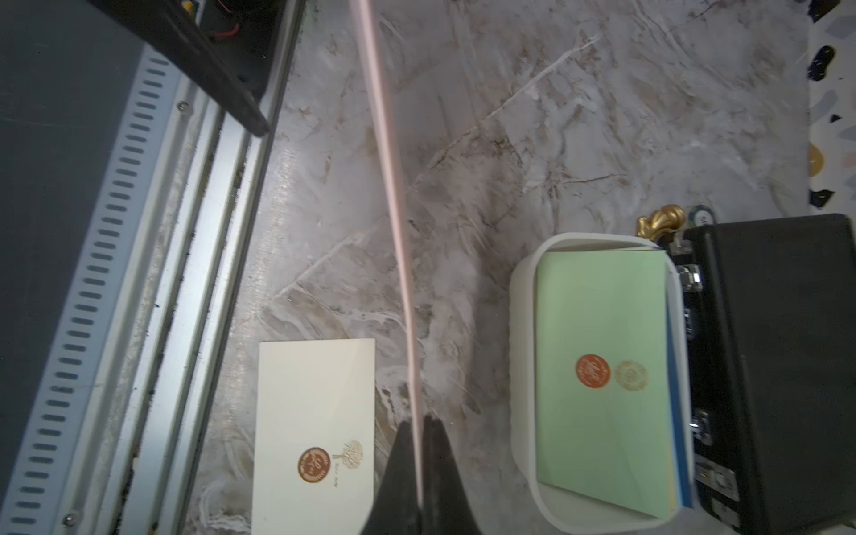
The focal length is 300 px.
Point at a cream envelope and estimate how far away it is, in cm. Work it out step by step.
Pixel: (313, 474)
Edge pixels: (256, 436), (373, 437)
Span in pixels = √((373 - 256)² + (437 - 436)²) = 117 px
Actual span ≈ 10.9 cm
Depth = focal length × actual span / span in pixels = 300 × 10.9 / 117 = 27.9 cm
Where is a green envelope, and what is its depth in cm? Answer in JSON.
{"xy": [602, 413], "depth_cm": 28.5}
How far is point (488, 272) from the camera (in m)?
0.332
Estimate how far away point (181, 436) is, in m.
0.271
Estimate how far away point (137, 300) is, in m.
0.275
